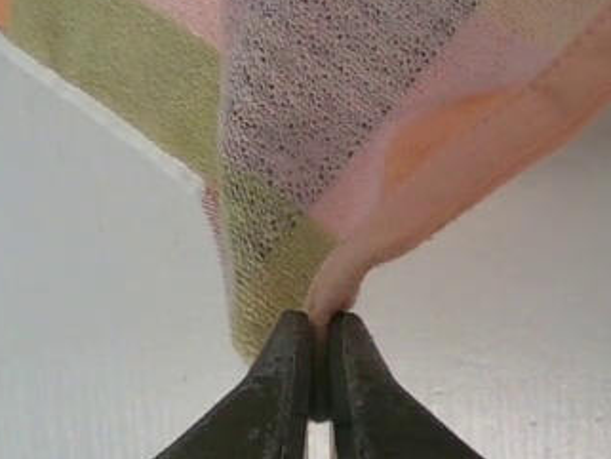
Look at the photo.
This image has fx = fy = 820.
Between point (139, 439) and point (543, 400), what's the distance (cm)? Answer: Approximately 13.3 centimeters.
Between point (160, 267) and point (109, 393), what's the distance (cm)? Answer: Approximately 5.1 centimeters.
Between point (396, 357) and point (560, 339), what's the distance (cm)? Answer: Approximately 4.3 centimeters.
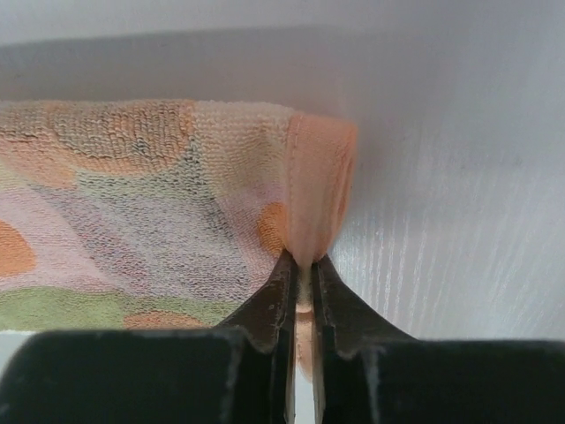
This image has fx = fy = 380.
Between point (223, 169) and point (26, 304), what's the distance (cm)? Answer: Approximately 13.6 centimeters.
Between point (454, 337) and point (118, 185), what's the distance (cm)? Answer: Approximately 15.7 centimeters.
Between point (458, 100) and point (317, 103), what's the distance (cm)? Answer: Approximately 3.9 centimeters.
